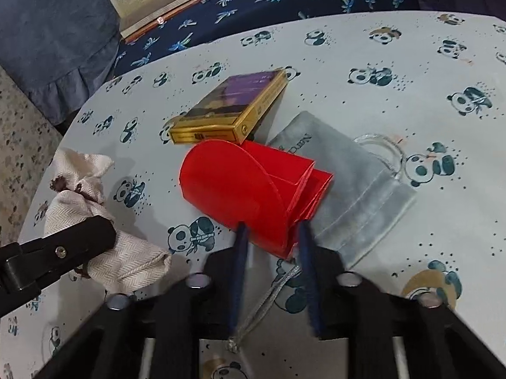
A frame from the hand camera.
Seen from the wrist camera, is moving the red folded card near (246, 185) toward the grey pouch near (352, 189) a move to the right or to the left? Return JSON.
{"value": "right"}
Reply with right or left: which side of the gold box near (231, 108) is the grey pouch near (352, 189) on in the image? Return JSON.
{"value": "right"}
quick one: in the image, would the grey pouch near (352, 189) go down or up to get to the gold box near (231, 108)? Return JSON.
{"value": "up"}
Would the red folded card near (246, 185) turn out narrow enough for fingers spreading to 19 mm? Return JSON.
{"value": false}
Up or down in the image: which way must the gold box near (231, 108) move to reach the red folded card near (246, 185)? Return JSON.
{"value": "down"}
